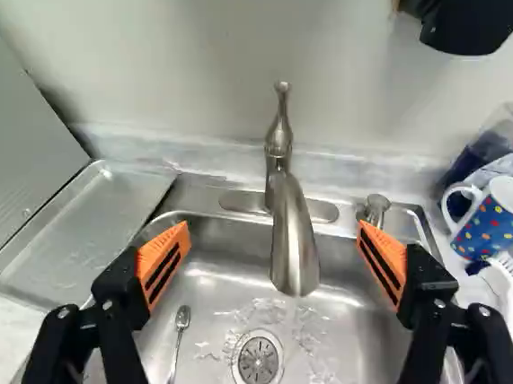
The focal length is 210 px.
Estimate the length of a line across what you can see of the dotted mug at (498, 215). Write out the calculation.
Physical size ≈ 10.6 cm
Edges: (490, 180), (505, 247)
Size in the image = sqrt((505 - 490)^2 + (247 - 180)^2) = 69 px
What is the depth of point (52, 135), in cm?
43.9
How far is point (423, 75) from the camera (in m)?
0.33
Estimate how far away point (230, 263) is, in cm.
54.6
